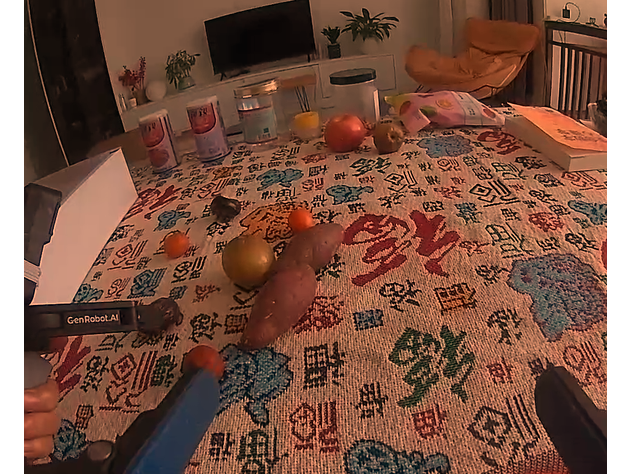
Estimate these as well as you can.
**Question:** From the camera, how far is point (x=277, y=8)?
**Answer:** 8.6 ft

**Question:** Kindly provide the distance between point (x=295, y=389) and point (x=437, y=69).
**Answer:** 7.4 ft

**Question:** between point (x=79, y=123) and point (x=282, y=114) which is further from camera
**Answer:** point (x=79, y=123)

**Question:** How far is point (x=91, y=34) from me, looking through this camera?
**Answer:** 8.3 ft

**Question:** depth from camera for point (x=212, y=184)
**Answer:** 2.0 ft

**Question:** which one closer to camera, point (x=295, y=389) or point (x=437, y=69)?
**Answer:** point (x=295, y=389)

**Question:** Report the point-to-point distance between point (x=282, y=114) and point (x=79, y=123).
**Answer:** 10.9 ft

